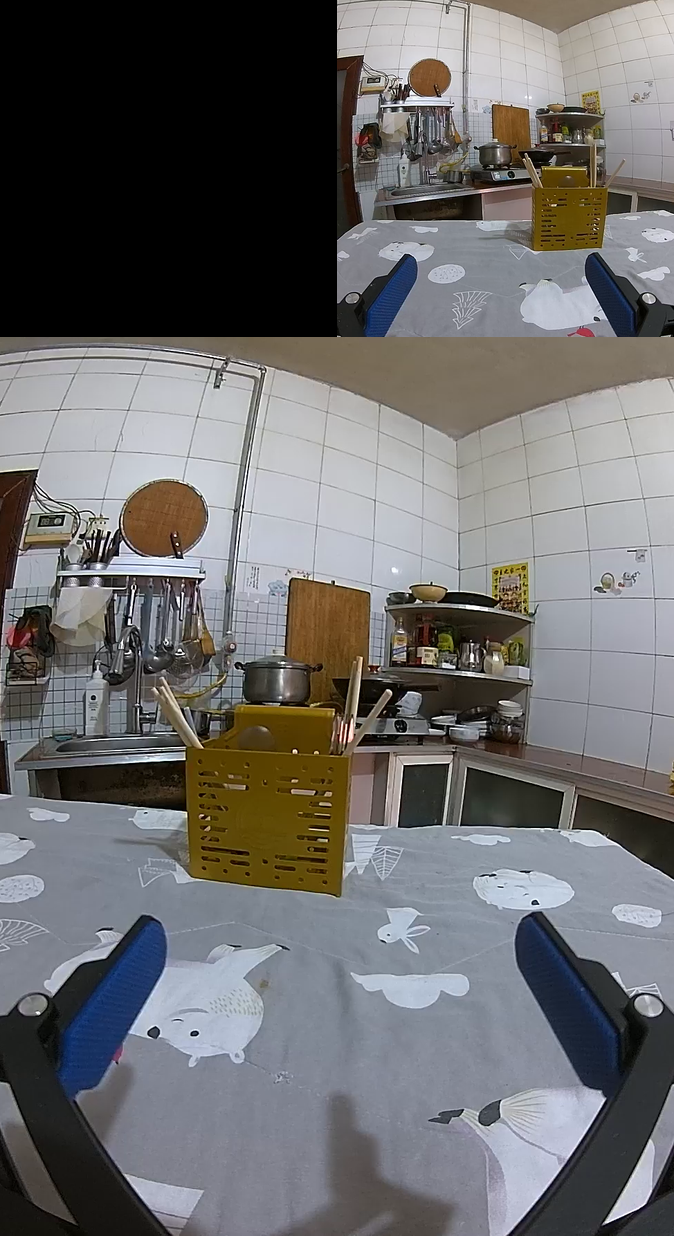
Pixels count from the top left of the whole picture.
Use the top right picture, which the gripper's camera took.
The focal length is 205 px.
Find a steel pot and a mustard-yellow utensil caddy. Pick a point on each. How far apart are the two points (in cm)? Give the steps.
Steel pot: at (495, 153), depth ≈ 142.5 cm
Mustard-yellow utensil caddy: at (567, 219), depth ≈ 38.5 cm
Difference across the image ≈ 39.9 cm
Depth difference = 142.5 − 38.5 = 104.0 cm
Total distance = √(difference across the image² + depth difference²) = √(39.9² + 104.0²) = 111.4 cm
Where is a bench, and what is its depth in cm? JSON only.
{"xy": [486, 285], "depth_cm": 28.5}
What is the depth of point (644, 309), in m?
0.053
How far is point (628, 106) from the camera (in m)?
1.594
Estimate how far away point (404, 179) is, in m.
1.407
